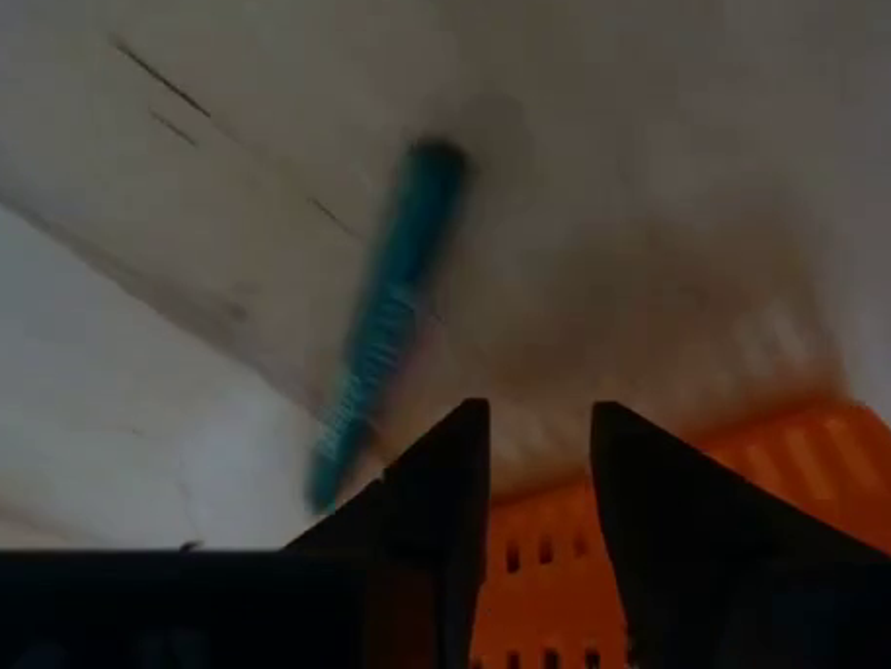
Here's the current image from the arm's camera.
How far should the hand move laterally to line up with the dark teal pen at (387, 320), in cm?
2.7 centimeters to the left

